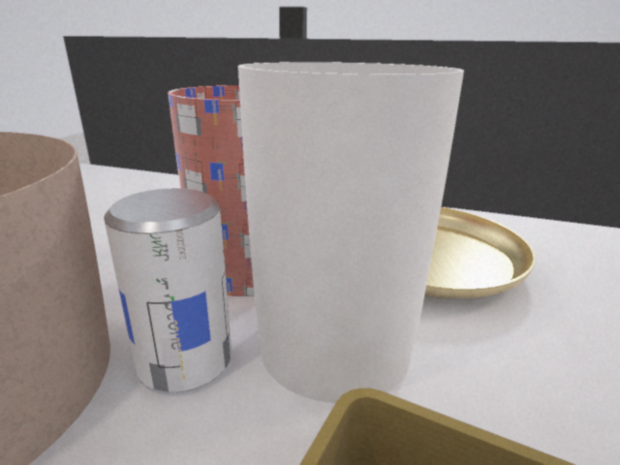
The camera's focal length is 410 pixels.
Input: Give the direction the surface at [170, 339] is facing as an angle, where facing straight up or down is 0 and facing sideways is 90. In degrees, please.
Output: 90
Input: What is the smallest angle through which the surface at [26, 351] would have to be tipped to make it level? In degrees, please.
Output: 87
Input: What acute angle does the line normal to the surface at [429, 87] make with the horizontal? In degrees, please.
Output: 0
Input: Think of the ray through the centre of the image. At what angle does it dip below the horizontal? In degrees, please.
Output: 25
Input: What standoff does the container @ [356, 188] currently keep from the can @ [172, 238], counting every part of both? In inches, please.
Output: 0.7
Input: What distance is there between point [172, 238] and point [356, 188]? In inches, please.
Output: 4.0
